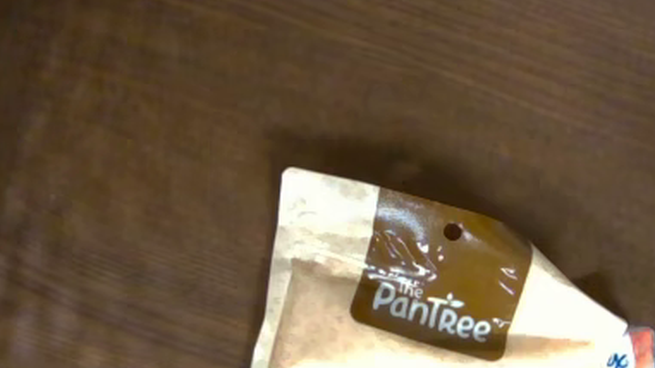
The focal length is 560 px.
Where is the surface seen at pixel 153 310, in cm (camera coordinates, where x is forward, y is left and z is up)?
(27.3, 8.5, -6.2)

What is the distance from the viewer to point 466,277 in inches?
9.34

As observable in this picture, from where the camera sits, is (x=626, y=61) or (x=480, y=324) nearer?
(x=480, y=324)

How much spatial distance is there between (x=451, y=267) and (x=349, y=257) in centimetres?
4.7

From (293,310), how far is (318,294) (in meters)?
0.015

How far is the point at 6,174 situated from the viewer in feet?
0.938

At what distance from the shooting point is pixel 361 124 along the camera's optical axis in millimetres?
277

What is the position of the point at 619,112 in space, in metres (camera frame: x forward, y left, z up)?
(0.270, -0.143, 0.035)

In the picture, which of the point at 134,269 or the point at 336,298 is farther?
the point at 134,269

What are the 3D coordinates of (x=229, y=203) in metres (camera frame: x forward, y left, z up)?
(0.277, 0.048, -0.010)

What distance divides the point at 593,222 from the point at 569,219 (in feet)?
0.039

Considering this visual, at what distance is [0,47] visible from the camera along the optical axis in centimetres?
29.4

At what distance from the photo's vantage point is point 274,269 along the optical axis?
26.6cm

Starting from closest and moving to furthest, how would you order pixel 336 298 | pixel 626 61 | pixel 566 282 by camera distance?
pixel 566 282, pixel 336 298, pixel 626 61

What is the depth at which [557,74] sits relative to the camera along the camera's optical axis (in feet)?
0.898

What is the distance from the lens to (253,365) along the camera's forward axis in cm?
26.3

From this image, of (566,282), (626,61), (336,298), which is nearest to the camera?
(566,282)

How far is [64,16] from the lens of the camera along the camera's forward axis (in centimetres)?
29.4

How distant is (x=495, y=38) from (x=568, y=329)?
14.3cm

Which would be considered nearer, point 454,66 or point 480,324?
point 480,324

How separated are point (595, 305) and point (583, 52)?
4.95 inches

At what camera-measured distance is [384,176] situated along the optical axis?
0.897 feet

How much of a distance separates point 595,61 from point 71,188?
0.267 metres
